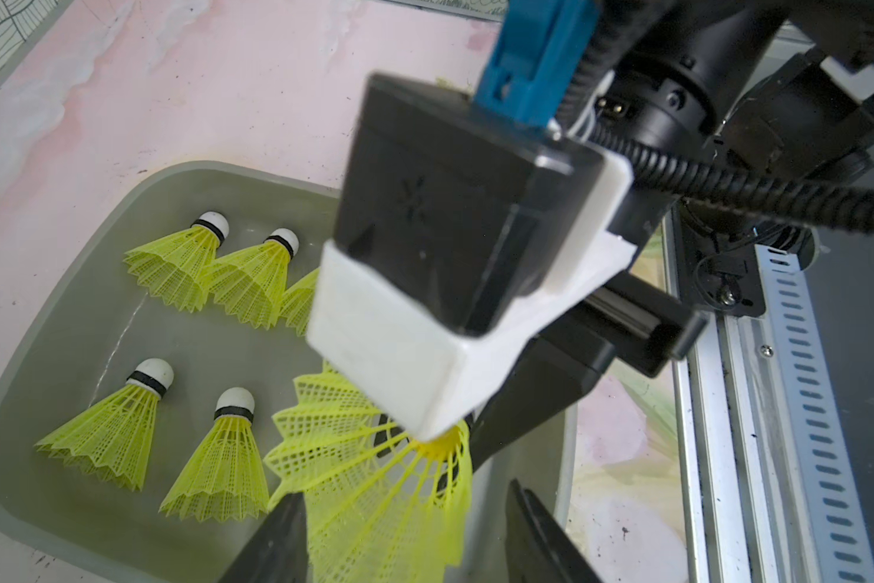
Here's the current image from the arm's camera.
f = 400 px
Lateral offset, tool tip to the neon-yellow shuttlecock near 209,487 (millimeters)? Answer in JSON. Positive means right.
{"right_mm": -115}

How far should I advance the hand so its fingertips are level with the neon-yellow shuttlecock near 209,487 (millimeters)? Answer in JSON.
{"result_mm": 96}

